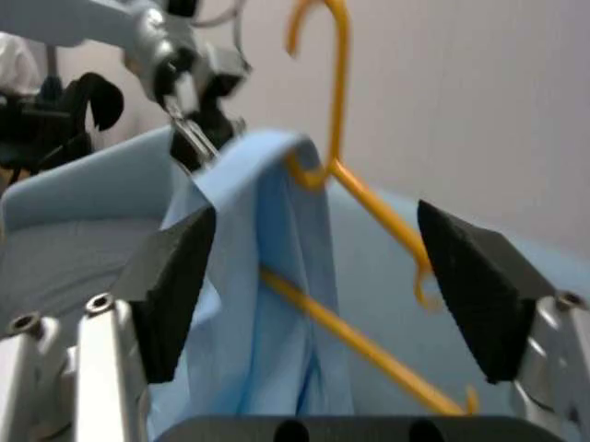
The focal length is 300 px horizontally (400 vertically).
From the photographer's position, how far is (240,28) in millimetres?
1016

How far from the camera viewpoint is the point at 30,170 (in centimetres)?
188.8

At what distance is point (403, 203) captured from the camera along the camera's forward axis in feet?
2.03

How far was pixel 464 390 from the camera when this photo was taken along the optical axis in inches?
21.16

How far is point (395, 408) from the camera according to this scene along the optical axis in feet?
2.06

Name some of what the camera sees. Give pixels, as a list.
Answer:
- orange hanger (337, 92)
